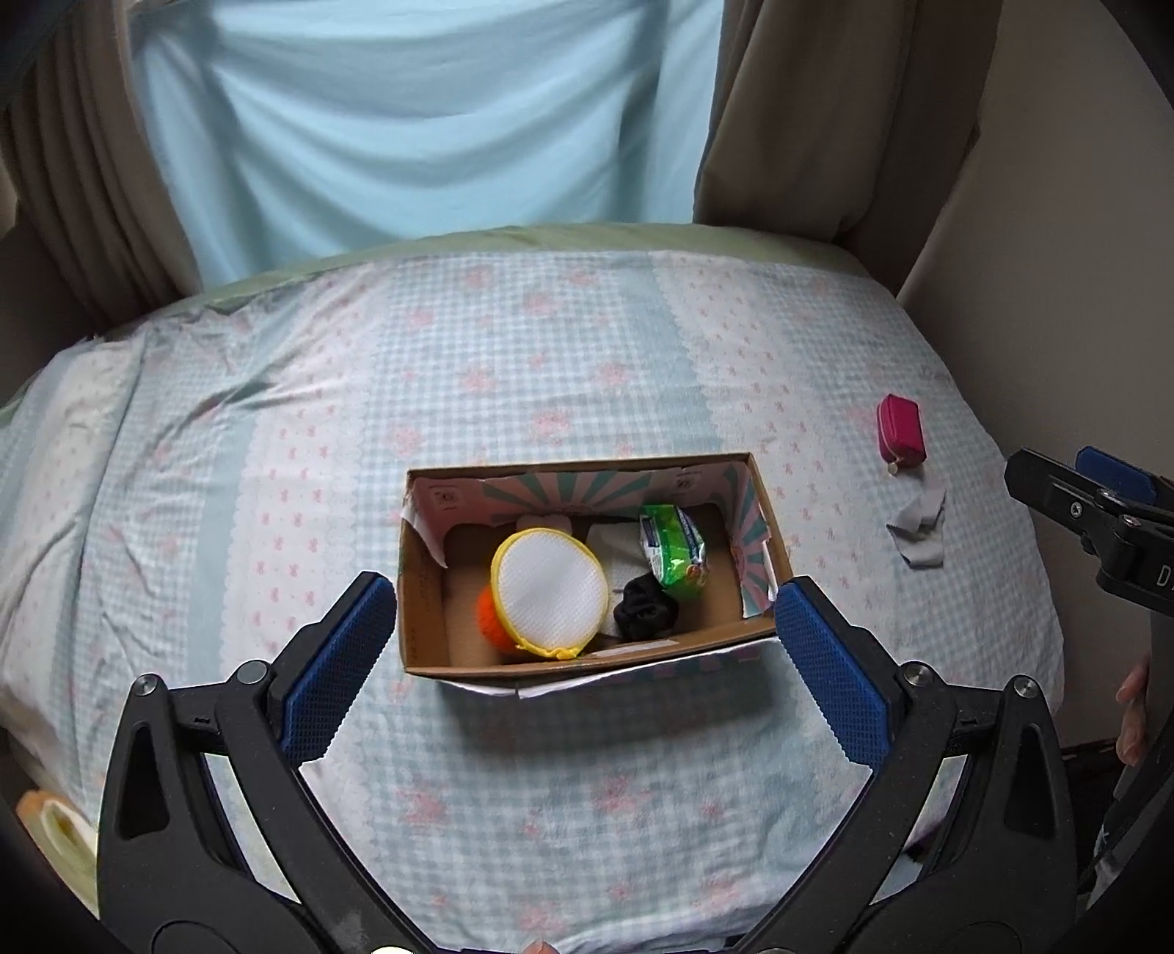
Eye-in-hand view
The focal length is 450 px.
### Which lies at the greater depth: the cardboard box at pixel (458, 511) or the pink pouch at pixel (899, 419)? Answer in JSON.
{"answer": "pink pouch"}

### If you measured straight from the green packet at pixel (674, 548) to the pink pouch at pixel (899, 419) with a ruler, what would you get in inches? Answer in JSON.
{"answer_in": 15.9}

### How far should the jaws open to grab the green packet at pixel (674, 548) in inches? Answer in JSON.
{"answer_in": 2.0}

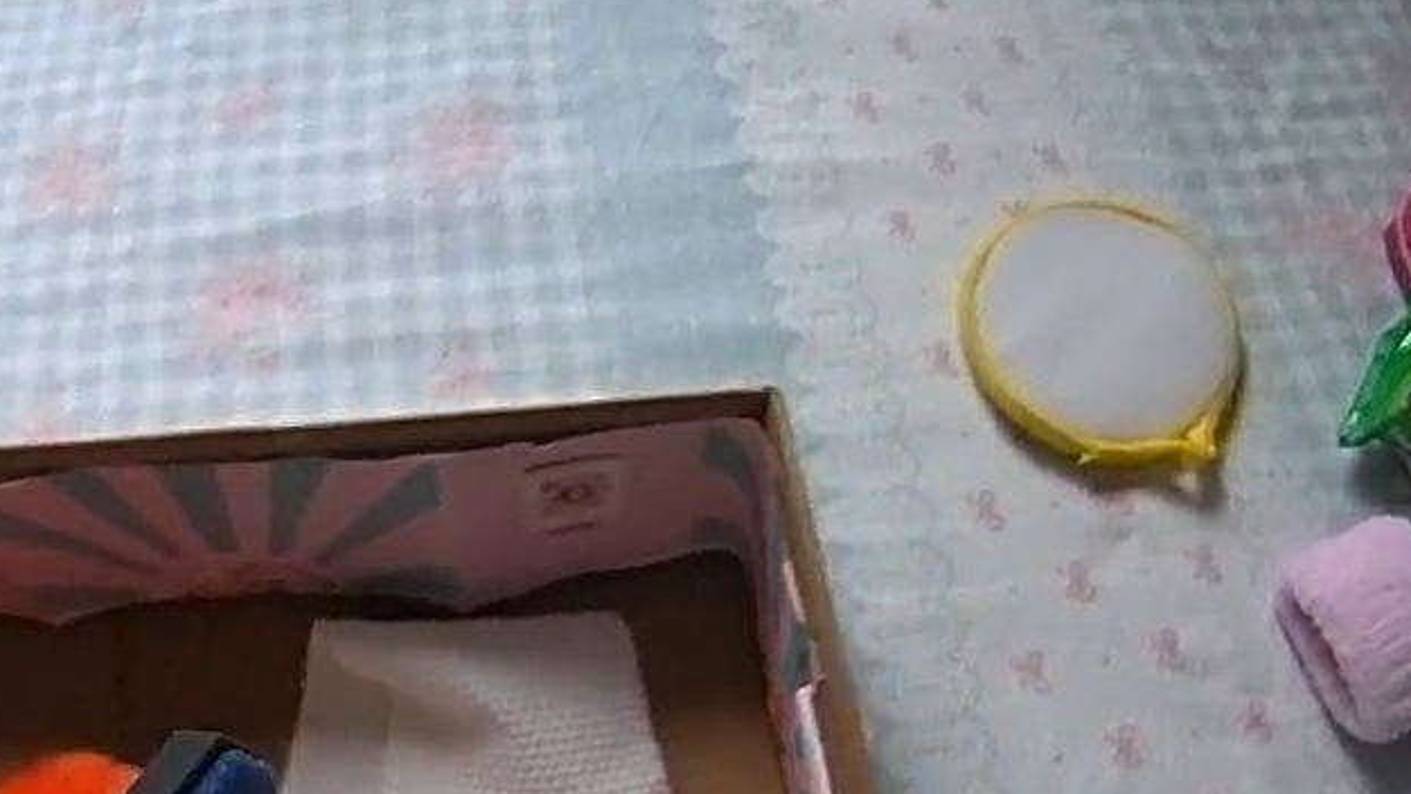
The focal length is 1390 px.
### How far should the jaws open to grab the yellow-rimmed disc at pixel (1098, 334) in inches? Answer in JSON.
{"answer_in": 4.3}

